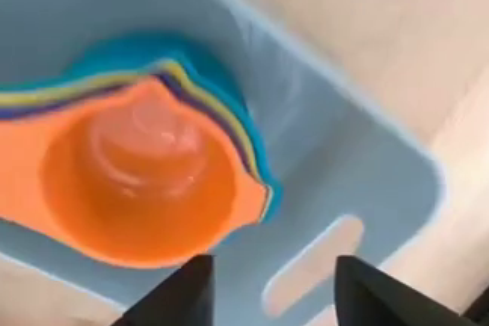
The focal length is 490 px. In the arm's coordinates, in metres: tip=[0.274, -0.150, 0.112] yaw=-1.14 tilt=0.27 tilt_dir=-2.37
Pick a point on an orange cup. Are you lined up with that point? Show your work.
Orange cup: at (113, 172)
Spot straight below the gripper: (246, 136)
Gap right in the image ≈ -0.046 m
Gap up in the image ≈ -0.019 m
Image right, in the arm's axes = (cos(yaw), sin(yaw)) = (cos(-1.14), sin(-1.14)) = (0.418, -0.909)
Image up, in the arm's axes = (-sin(yaw), cos(yaw)) = (0.909, 0.418)
Move = gap right × image right + gap up × image up = -0.046 × (0.418, -0.909) + (-0.019) × (0.909, 0.418) = (-0.036, 0.034) m
New position = tip + move = (0.274, -0.150) + (-0.036, 0.034) = (0.238, -0.116) m
Distance to move = √((-0.036)² + 0.034²) = 0.050 m
Lined up (within 0.02 m)? 0.050 ≥ 0.02, so no
